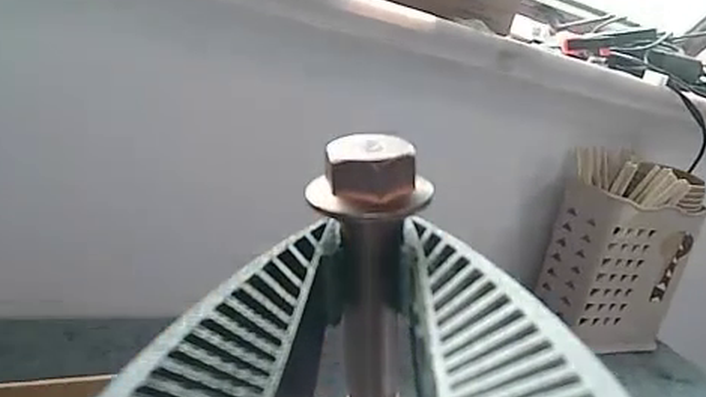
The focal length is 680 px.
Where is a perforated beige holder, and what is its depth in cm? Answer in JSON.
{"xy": [618, 254], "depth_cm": 61.7}
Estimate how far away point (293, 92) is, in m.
0.486
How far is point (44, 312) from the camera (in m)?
0.453
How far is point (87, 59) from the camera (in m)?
0.412
